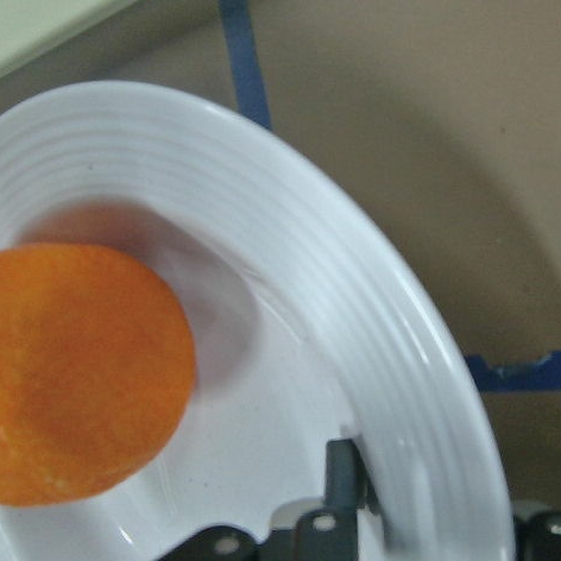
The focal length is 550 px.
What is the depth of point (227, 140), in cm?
12.3
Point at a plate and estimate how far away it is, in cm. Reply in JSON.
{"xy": [348, 287], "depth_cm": 11.6}
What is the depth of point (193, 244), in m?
0.150
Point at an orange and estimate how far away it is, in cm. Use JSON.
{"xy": [63, 370], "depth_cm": 13.1}
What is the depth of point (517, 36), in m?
0.122
